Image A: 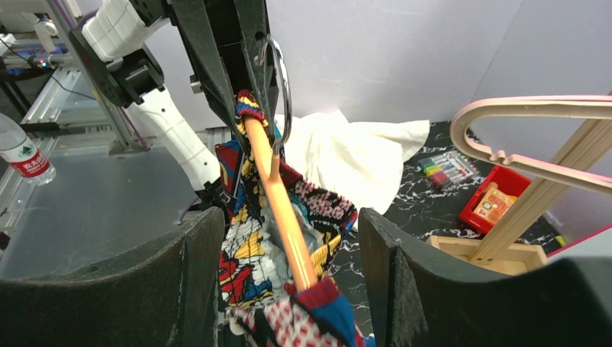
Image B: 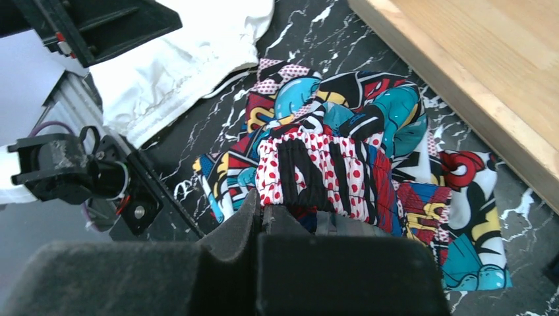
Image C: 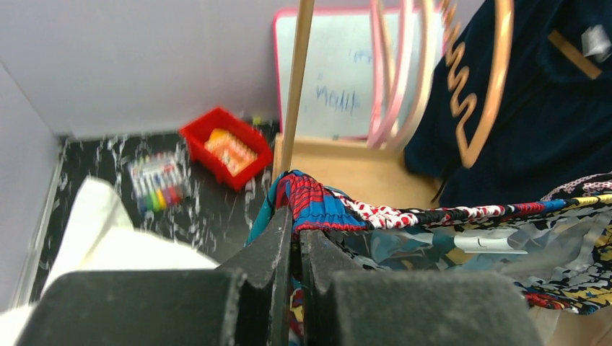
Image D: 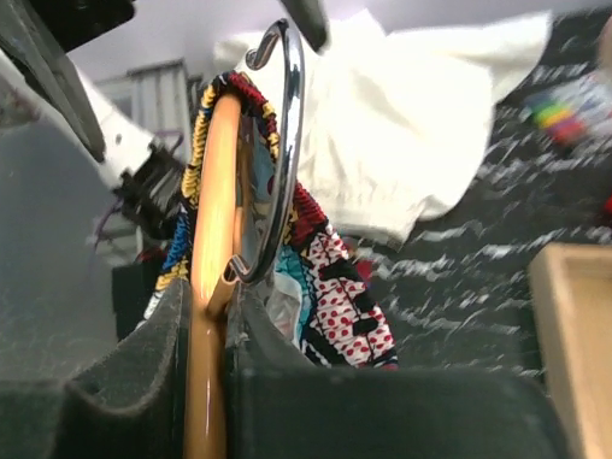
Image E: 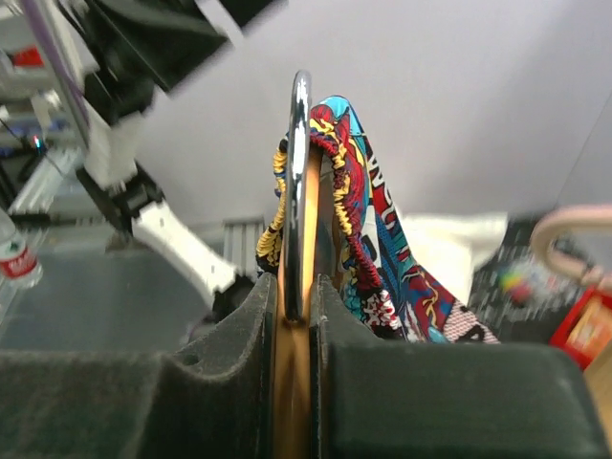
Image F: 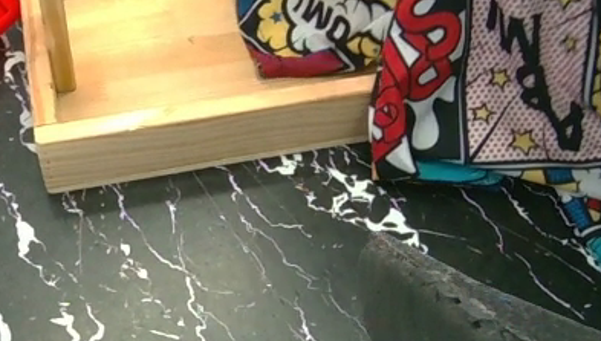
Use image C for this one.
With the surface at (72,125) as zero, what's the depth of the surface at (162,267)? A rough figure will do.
My estimate is -20 centimeters.
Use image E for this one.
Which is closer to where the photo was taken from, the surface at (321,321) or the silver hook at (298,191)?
Should be the surface at (321,321).
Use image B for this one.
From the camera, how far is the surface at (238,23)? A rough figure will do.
Somewhere near 40 centimeters.
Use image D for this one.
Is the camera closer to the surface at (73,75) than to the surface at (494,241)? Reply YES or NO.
YES.
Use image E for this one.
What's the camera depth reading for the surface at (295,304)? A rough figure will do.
Roughly 13 centimeters from the viewpoint.
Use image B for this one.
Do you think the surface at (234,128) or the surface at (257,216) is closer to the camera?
The surface at (257,216) is closest.
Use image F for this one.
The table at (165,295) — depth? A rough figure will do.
Maybe 40 centimeters.
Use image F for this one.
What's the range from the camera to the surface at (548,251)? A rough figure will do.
Looks like 47 centimeters.
